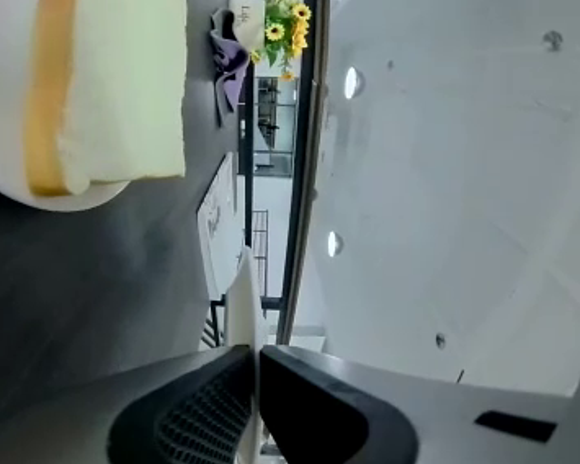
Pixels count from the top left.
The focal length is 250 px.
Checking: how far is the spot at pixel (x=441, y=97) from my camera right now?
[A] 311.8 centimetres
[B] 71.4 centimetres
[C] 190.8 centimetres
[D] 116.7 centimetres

[A] 311.8 centimetres

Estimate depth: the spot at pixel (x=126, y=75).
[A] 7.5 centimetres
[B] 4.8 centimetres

[A] 7.5 centimetres

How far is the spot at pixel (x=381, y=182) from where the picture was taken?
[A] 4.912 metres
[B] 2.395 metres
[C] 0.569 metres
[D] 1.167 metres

[A] 4.912 metres

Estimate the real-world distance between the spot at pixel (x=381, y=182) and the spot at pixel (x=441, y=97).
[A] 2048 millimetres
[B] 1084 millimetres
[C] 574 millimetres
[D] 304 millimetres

[A] 2048 millimetres

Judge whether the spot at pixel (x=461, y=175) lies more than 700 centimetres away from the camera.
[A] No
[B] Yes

[A] No

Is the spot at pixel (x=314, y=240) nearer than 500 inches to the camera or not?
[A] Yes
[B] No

[A] Yes

